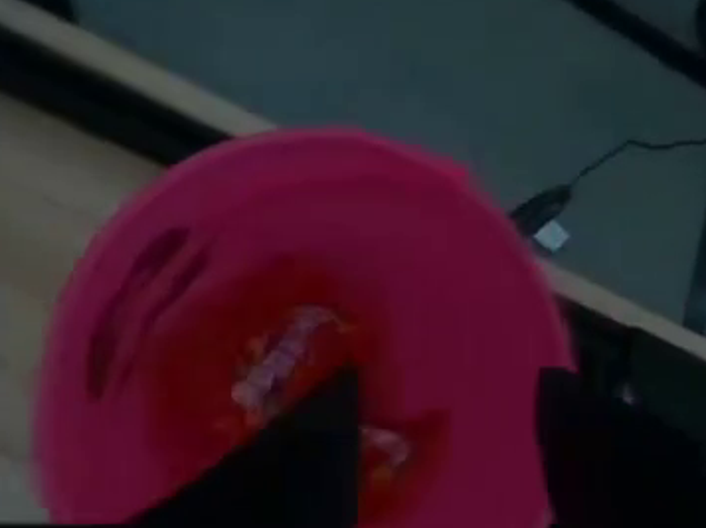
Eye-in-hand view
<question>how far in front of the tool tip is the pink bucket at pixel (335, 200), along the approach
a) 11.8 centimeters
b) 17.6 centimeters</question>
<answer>a) 11.8 centimeters</answer>
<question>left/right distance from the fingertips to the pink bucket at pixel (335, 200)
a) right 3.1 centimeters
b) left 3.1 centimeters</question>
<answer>b) left 3.1 centimeters</answer>
